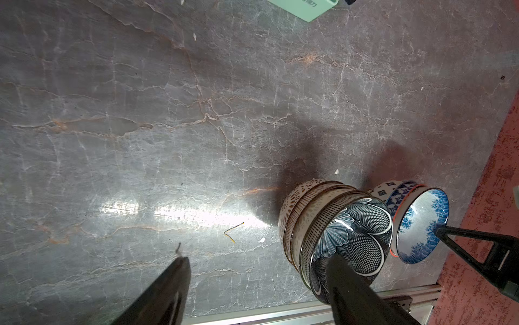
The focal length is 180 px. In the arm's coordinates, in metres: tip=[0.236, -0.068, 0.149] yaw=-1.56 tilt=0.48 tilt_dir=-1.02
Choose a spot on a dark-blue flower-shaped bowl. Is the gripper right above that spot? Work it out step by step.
Dark-blue flower-shaped bowl: pixel (353, 228)
Spot straight below the gripper: (209, 181)
Offset right in the picture ≈ 0.161 m
Offset up in the picture ≈ -0.058 m
Picture right, in the arm's axes = (cos(yaw), sin(yaw)) = (cos(-1.56), sin(-1.56)) = (0.011, -1.000)
Picture up, in the arm's axes = (-sin(yaw), cos(yaw)) = (1.000, 0.011)
Move = offset right × picture right + offset up × picture up = 0.161 × (0.011, -1.000) + (-0.058) × (1.000, 0.011) = (-0.056, -0.162) m
New position = tip + move = (0.236, -0.068) + (-0.056, -0.162) = (0.180, -0.230) m
Length of the move = √((-0.056)² + (-0.162)²) = 0.171 m
Lined up (within 0.02 m)? 0.171 ≥ 0.02, so no
